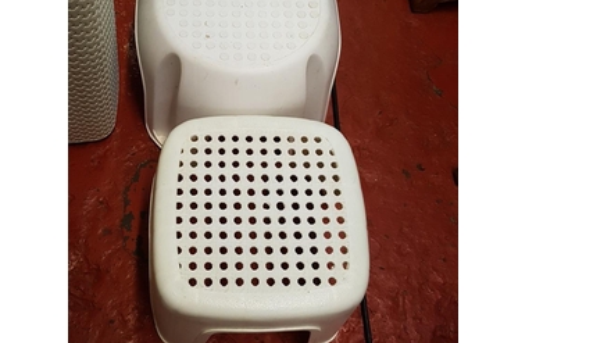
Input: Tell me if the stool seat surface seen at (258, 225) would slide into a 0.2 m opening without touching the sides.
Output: No.
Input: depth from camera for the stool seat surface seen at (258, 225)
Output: About 1.21 m.
